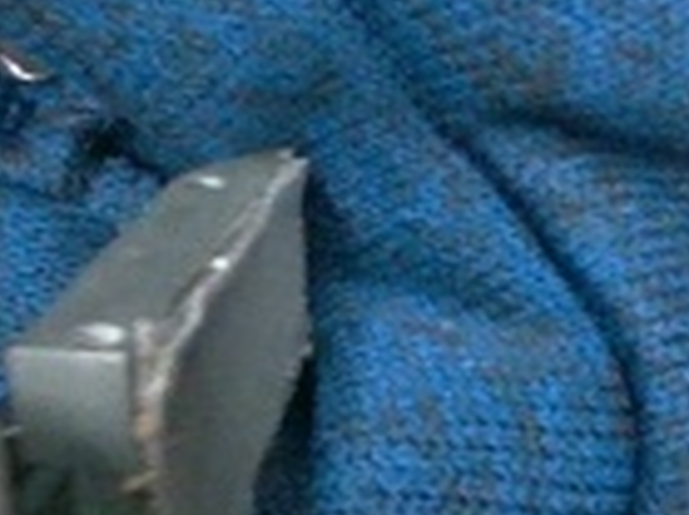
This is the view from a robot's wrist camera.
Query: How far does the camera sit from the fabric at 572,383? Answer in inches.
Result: Maybe 3.4 in.
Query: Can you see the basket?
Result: no
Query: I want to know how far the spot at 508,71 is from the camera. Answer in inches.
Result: It's 4.0 in away.
